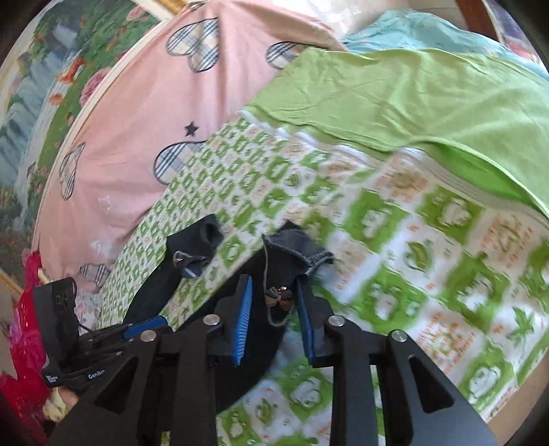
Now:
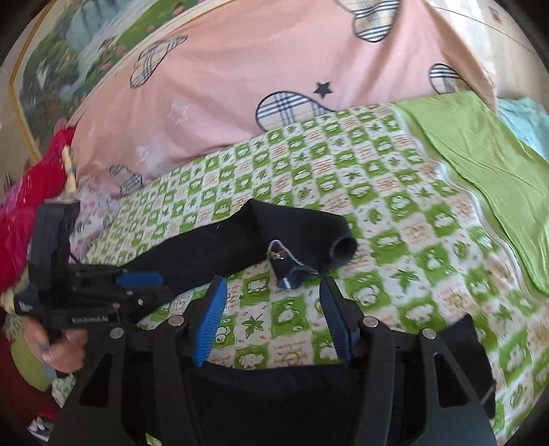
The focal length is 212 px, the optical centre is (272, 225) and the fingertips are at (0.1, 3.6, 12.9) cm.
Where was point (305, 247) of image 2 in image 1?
[193, 245]
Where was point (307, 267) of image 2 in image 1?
[197, 257]
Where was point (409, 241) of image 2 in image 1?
[255, 200]
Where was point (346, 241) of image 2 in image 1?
[209, 226]
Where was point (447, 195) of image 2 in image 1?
[280, 149]
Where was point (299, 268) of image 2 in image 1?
[191, 259]
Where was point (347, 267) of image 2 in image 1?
[221, 243]
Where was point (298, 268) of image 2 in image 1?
[190, 260]
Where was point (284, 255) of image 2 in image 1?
[182, 257]
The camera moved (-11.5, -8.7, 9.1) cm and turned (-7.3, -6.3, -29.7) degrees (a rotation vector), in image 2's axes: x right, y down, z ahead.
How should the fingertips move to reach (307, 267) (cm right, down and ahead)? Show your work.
Same point in image 1: (197, 257)
Lens distortion: too large to triangulate
Depth by eye ~ 21.4 cm
Right of the camera ~ 3.7 cm
Down from the camera ~ 4.3 cm
Offset = (right, down, depth) - fingertips = (3.7, 4.3, 21.4) - (0.1, 3.6, 12.9) = (3.6, 0.7, 8.5) cm
If I closed now, would that point be between the fingertips? no
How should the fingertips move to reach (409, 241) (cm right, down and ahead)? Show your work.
Same point in image 1: (255, 200)
Lens distortion: too large to triangulate
Depth by eye ~ 19.9 cm
Right of the camera ~ 15.2 cm
Down from the camera ~ 1.7 cm
Offset = (right, down, depth) - fingertips = (15.2, 1.7, 19.9) - (0.1, 3.6, 12.9) = (15.1, -1.9, 7.0) cm
If I closed now, would that point be between the fingertips? no
